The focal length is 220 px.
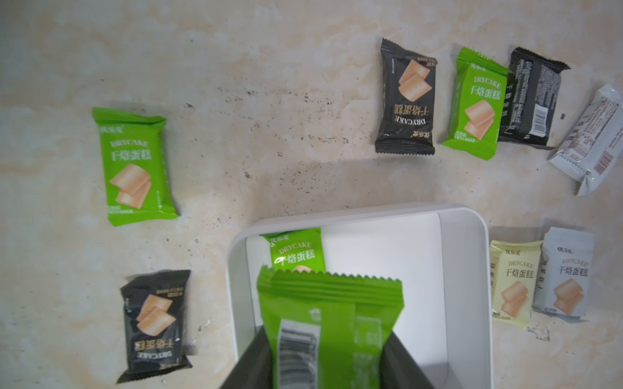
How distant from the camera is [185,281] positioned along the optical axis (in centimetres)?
23.1

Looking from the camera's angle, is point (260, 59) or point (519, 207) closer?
point (260, 59)

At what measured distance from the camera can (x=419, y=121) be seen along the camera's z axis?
262 mm

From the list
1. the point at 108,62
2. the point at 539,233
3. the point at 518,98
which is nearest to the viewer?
the point at 108,62

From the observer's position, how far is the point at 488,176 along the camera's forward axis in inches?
11.35

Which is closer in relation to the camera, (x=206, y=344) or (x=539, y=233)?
(x=206, y=344)

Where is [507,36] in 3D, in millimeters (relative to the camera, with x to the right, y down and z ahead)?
(248, -197, 281)

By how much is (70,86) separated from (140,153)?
0.113 m

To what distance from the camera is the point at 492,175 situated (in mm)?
289

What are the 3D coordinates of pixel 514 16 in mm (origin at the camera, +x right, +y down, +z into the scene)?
(257, -222, 281)

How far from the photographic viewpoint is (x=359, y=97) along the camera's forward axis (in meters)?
0.265

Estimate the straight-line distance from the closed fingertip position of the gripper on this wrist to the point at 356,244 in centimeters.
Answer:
17.8

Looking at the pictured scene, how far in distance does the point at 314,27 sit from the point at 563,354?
540 millimetres

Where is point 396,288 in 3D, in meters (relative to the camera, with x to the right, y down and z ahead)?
(0.028, 0.028, 0.074)

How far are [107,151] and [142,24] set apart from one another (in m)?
0.137

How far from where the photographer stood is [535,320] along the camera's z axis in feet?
1.004

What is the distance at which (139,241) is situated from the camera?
0.245 m

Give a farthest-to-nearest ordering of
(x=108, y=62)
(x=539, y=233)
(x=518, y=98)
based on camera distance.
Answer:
(x=539, y=233) > (x=518, y=98) > (x=108, y=62)

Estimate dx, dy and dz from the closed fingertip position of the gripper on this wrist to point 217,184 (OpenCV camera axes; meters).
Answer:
(-0.114, -0.067, 0.158)

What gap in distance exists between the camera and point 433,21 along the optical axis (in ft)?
0.888

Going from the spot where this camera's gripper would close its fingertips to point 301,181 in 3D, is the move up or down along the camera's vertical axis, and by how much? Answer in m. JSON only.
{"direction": "up", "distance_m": 0.071}

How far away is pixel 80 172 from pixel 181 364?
22.3 cm

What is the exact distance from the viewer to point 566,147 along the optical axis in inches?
11.37

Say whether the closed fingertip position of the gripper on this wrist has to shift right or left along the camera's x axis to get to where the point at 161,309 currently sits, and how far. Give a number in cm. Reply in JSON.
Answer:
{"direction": "left", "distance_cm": 15.7}

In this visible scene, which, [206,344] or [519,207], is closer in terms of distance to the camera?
[206,344]

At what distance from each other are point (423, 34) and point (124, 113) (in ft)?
1.144

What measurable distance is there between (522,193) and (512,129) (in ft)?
0.266
